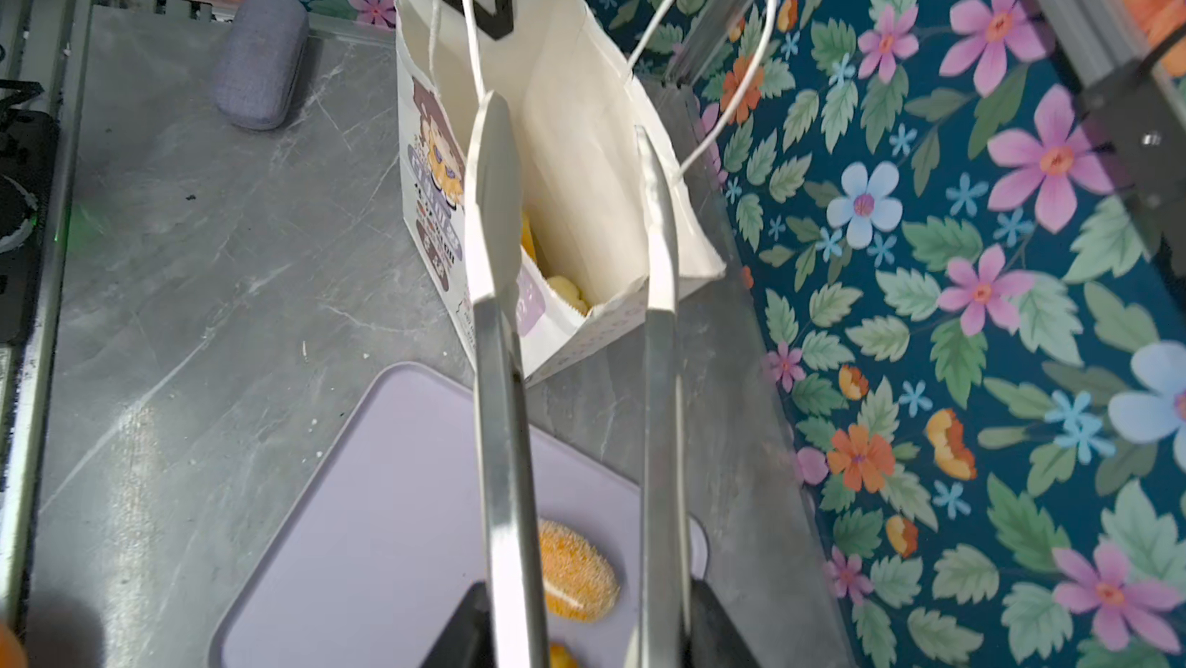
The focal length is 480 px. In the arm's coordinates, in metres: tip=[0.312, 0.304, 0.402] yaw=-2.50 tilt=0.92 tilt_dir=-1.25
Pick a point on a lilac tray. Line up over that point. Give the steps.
Lilac tray: at (374, 560)
Spot straight below the gripper: (580, 603)
Error right in the picture: about -0.032 m
Error up in the picture: about -0.003 m
Picture right, in the arm's axes = (cos(yaw), sin(yaw)) = (cos(-2.50), sin(-2.50)) = (-0.801, -0.598)
Picture up, in the arm's axes = (-sin(yaw), cos(yaw)) = (0.598, -0.801)
Move = error right * picture right + error up * picture up = -0.032 * (-0.801, -0.598) + (-0.003) * (0.598, -0.801) = (0.024, 0.022) m
Goal = tip + move = (0.312, 0.304) + (0.024, 0.022) = (0.336, 0.326) m
Distance to move = sqrt(0.024^2 + 0.022^2) = 0.033 m
Lined up already (within 0.02 m)? 0.033 >= 0.02, so no
